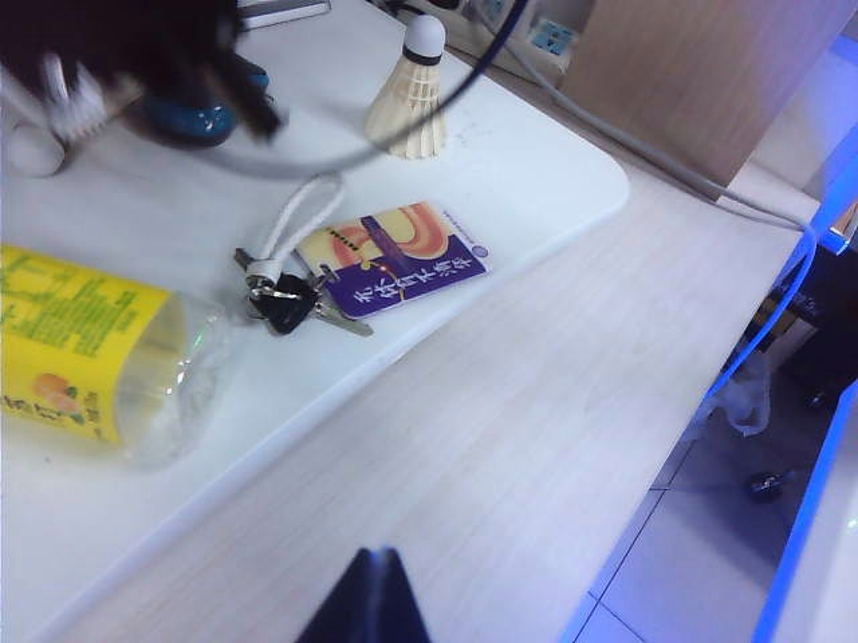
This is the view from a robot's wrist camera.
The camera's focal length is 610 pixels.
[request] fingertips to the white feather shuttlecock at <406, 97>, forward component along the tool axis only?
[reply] 36.1 cm.
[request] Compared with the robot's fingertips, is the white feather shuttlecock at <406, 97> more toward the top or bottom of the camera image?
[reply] Top.
